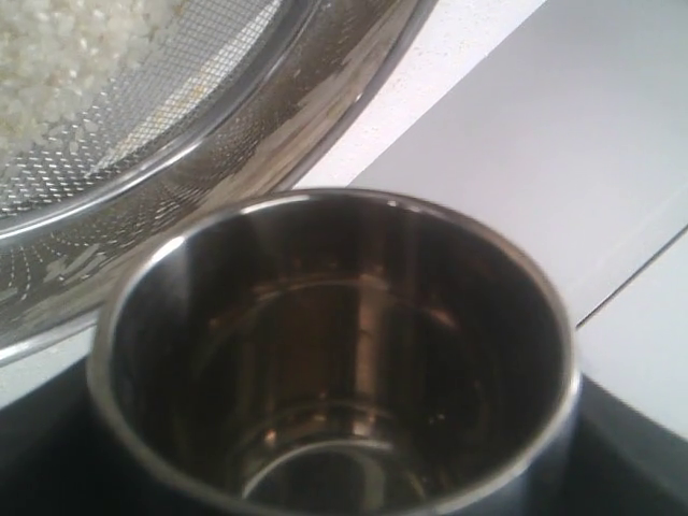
Query: What's the distance from my viewpoint to the spot at (x=499, y=221)? Give it in cm.
Result: 97.2 cm
Query: Which is at less depth: the grains at (x=54, y=65) or the spot at (x=430, y=128)?
Result: The grains at (x=54, y=65)
Query: Distance between the grains at (x=54, y=65) and the spot at (x=294, y=114) please
Give it in cm.
Result: 8.1 cm
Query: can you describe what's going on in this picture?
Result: a shiny metal cup is in the foreground, seen from above at an angle. behind it on the left is a metal mesh strainer holding pale grains that look like rice. the surfaces around them are white and light grey.
Query: Can you estimate how far the spot at (x=186, y=186) is from the spot at (x=17, y=25)? Give it in cm.
Result: 8.4 cm
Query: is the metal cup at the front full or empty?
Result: it looks empty
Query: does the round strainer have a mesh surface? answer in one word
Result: yes
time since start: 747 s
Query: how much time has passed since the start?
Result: 747 seconds have passed since the start.
